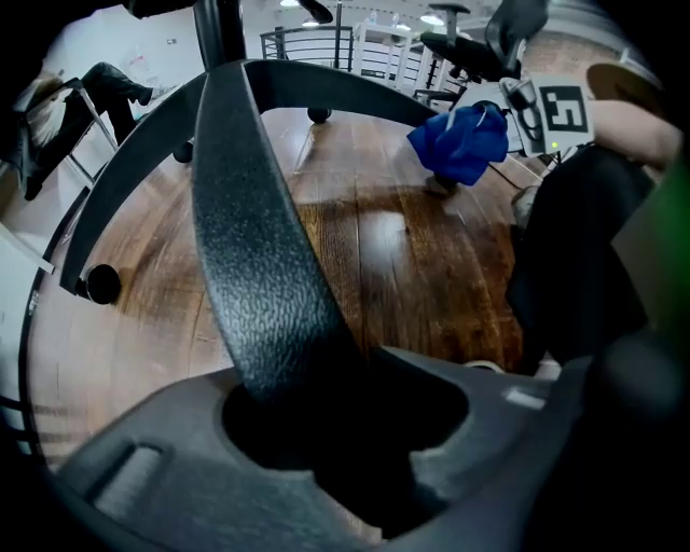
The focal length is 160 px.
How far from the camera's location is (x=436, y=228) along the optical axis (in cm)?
19.5

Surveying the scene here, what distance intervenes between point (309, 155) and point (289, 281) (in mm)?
283

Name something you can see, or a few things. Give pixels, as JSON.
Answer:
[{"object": "leg", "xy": [253, 248]}]

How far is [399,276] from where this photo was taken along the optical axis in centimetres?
16.3

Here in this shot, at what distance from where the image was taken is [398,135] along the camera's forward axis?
1.038ft

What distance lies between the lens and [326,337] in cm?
6.4

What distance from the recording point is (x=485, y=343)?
13.4cm

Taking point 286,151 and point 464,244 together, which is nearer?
point 464,244

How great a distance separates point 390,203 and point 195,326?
27.6 centimetres

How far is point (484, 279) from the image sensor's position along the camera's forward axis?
167 millimetres

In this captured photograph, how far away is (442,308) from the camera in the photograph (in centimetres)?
15.0

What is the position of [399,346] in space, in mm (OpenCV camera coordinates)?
(52, 68, 133)

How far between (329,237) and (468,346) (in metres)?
0.191

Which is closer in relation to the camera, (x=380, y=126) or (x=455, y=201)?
(x=455, y=201)

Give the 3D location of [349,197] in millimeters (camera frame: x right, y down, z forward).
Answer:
(12, -99, 207)

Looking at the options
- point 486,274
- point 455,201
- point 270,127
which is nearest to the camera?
point 486,274

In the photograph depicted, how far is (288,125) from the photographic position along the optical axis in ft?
1.051
